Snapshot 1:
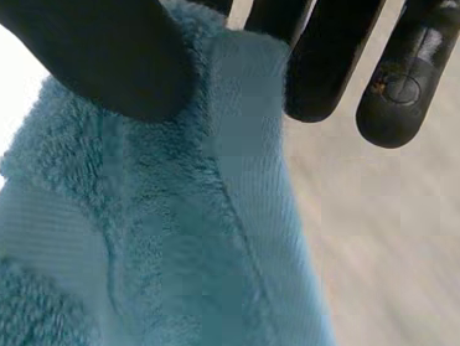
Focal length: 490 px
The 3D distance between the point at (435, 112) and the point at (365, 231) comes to 14.8 centimetres.
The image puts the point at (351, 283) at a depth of 53.6 centimetres.
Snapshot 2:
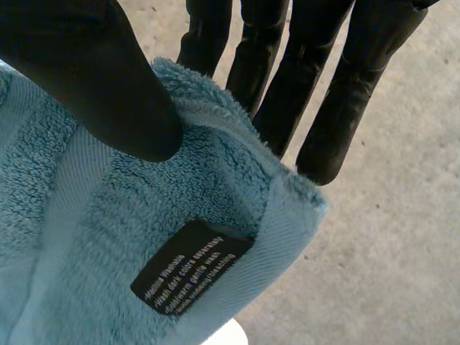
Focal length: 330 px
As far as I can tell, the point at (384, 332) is 73.6 centimetres from the camera.
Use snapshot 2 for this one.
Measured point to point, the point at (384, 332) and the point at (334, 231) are 26.5 centimetres apart.
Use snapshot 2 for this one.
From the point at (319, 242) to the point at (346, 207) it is 9.3 centimetres.
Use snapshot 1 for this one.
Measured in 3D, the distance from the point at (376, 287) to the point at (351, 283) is 2.6 centimetres.
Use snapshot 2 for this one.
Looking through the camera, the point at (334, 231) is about 69.6 centimetres away.
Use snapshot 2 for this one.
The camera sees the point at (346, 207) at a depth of 68.6 centimetres.
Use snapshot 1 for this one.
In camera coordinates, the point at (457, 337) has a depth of 49.8 centimetres.
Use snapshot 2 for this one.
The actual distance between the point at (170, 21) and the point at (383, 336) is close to 81.5 centimetres.
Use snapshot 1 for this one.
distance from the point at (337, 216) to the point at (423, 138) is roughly 12.4 centimetres
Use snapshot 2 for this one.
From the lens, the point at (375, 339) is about 74.0 centimetres away.
